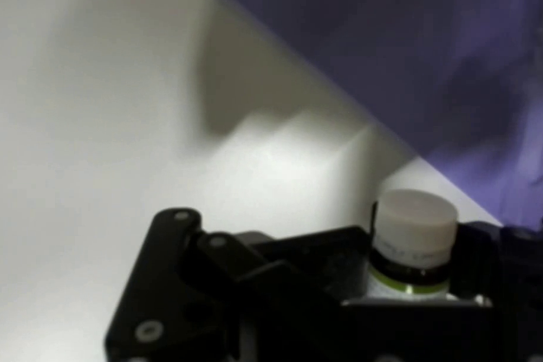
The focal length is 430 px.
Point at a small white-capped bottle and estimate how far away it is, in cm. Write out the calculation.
Location: (416, 216)
Opposite edges: (373, 241), (451, 250)
Size in pixels = sqrt((451 - 373)^2 + (250 - 241)^2) = 79 px
True size ≈ 2.3 cm
Depth = focal length * true size / size in pixels = 430 * 2.3 / 79 = 12.5 cm
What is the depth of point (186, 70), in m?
0.16
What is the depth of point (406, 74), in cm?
16.2
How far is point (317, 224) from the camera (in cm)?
19.0
